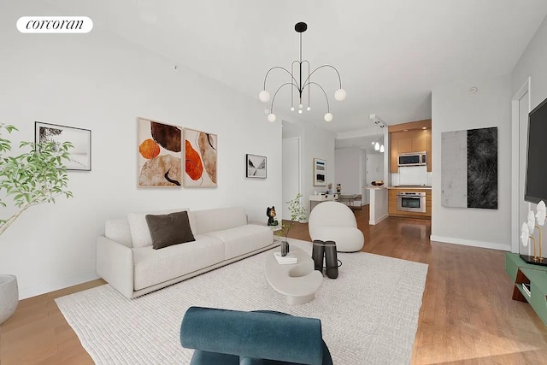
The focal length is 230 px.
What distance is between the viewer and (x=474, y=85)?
13.3ft

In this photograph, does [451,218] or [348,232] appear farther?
[451,218]

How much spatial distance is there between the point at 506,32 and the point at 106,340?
5037mm

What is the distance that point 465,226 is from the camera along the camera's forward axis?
4.14m

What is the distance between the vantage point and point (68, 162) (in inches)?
98.0

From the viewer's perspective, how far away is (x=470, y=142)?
4.05 metres

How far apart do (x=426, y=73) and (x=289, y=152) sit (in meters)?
3.77

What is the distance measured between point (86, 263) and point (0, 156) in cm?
134

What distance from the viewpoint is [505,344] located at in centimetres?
158

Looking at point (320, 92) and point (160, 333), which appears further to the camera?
point (320, 92)

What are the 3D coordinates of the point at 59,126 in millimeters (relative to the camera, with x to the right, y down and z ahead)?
(-2269, -598, 2443)

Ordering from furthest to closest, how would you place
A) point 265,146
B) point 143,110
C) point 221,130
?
point 265,146 → point 221,130 → point 143,110

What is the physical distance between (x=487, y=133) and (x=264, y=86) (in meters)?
3.95

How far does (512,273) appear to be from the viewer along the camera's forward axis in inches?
88.1

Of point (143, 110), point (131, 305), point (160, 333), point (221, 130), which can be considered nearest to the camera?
point (160, 333)

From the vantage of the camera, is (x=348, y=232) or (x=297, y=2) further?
(x=348, y=232)

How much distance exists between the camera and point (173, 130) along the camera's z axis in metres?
3.48

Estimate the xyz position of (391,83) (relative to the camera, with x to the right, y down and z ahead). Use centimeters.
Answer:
(211, -178, 415)

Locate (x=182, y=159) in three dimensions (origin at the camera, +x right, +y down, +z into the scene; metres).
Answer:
(-1.42, -0.36, 3.59)

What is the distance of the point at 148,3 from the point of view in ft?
7.70

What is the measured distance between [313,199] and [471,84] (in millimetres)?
4095

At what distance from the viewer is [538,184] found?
1.98 metres

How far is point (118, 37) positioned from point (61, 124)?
132 cm
